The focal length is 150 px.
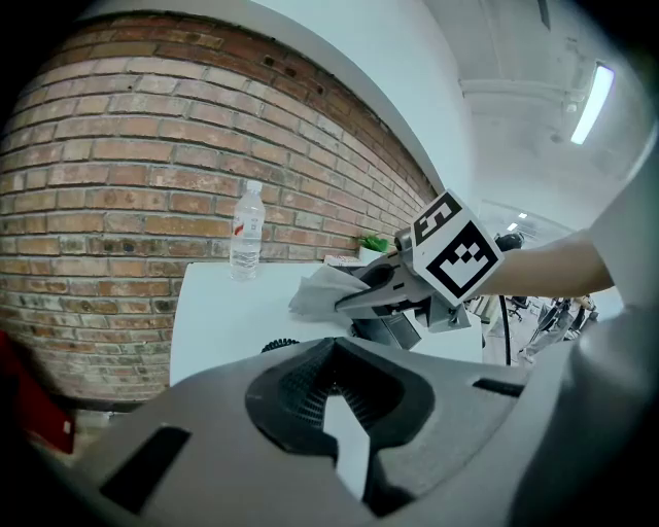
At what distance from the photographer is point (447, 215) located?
0.358ft

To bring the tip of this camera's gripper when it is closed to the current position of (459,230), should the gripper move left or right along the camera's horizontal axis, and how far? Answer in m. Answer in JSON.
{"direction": "right", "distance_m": 0.087}

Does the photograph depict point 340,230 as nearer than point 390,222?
Yes

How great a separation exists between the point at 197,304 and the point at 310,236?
423 mm

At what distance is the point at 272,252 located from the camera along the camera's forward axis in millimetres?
497

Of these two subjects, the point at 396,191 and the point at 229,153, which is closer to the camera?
the point at 229,153

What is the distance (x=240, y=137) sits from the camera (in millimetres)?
311

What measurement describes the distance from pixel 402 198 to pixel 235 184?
0.90 meters

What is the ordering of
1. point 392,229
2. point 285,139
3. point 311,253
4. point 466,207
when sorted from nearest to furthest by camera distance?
1. point 466,207
2. point 285,139
3. point 311,253
4. point 392,229

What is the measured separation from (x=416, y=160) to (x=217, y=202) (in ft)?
3.37

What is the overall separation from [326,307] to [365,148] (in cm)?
68.3

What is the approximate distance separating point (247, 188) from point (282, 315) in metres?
0.27

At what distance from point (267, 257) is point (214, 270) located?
0.569 feet

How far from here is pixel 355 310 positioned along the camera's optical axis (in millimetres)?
187

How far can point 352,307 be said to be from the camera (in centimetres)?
18.7

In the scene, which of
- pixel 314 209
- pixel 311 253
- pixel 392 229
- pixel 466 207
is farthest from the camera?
pixel 392 229

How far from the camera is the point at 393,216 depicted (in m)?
0.90

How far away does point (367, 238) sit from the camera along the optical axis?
0.70 metres

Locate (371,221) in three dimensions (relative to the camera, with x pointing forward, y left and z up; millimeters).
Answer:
(772, -203, 210)

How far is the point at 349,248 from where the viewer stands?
73.7 centimetres

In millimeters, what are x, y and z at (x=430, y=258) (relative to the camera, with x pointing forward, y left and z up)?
(109, -77, 3)

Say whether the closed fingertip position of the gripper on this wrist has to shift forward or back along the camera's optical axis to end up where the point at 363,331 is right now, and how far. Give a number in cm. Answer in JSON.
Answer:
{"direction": "forward", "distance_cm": 10.3}

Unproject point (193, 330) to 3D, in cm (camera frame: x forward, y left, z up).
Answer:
(16.8, 19.8, -9.8)

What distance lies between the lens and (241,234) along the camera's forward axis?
29.7cm

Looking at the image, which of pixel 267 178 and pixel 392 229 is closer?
pixel 267 178

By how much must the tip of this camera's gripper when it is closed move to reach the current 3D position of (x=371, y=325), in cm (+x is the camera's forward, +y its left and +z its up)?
(11.4, -5.2, -4.4)

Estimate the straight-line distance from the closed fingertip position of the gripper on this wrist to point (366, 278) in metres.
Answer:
0.12
